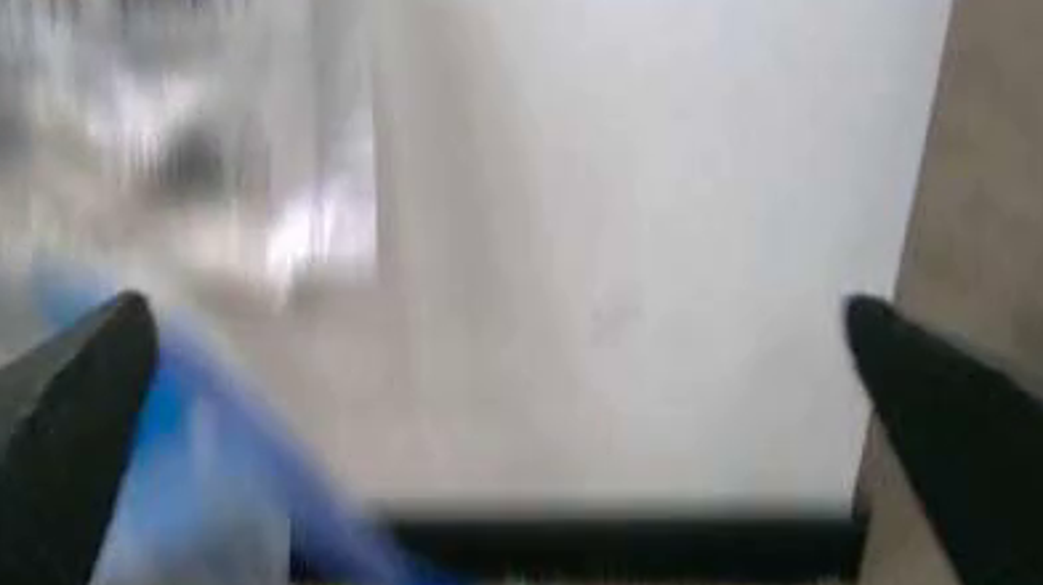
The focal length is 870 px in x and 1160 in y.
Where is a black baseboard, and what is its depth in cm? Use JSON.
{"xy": [482, 543], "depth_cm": 56.9}
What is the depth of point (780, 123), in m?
0.497
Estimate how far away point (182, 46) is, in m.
0.405
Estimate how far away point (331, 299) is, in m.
0.521
